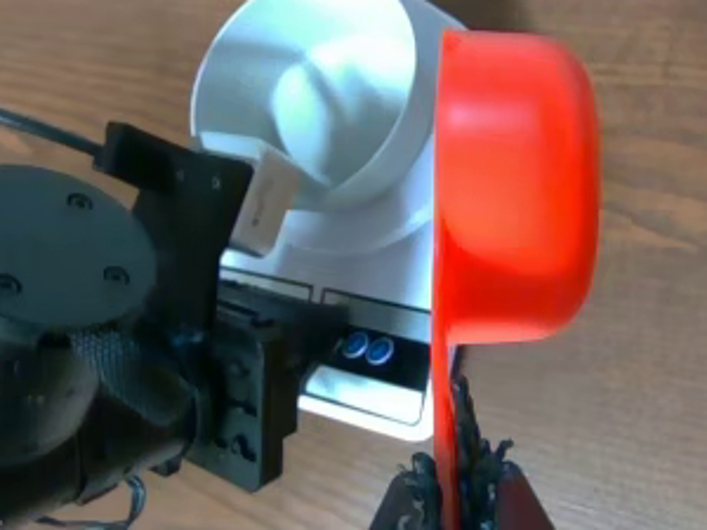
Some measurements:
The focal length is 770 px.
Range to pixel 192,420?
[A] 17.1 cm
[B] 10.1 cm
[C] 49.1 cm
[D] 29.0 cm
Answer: [D] 29.0 cm
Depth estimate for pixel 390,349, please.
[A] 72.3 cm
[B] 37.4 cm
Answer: [B] 37.4 cm
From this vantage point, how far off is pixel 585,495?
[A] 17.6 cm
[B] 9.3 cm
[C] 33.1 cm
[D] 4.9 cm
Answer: [C] 33.1 cm
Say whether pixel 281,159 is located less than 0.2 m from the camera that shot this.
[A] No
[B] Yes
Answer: [A] No
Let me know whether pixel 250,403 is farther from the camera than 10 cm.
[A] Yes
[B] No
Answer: [A] Yes
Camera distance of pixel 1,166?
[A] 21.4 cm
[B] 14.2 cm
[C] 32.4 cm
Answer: [A] 21.4 cm
